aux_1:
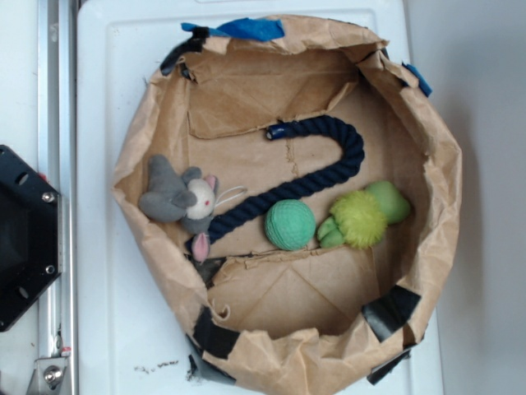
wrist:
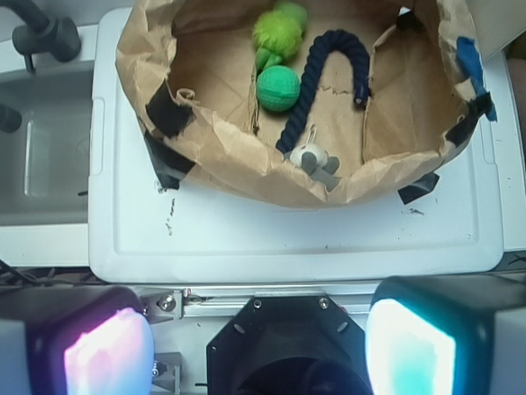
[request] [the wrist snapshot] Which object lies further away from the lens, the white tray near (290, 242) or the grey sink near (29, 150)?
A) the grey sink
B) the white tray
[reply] A
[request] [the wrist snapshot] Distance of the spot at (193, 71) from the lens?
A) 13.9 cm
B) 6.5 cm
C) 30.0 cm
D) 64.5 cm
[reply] C
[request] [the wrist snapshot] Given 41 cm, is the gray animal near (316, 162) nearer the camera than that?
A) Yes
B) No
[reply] A
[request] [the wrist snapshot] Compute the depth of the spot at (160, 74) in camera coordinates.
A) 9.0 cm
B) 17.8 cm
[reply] B
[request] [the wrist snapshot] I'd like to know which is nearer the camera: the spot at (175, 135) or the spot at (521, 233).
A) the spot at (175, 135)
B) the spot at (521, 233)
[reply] A
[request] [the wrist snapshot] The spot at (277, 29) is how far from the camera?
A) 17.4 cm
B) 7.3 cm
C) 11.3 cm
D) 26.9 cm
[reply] D
